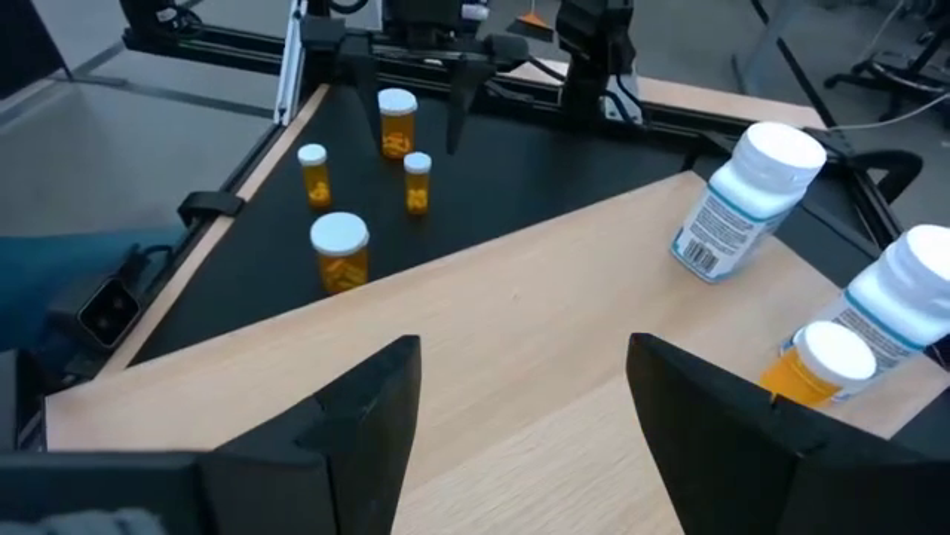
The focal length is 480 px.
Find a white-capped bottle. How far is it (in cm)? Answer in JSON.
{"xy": [757, 187], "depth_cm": 24.3}
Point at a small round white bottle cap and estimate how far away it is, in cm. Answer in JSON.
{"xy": [337, 231], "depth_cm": 39.3}
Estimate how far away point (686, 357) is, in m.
0.090
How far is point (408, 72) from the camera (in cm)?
66.7
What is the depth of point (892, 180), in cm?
63.7
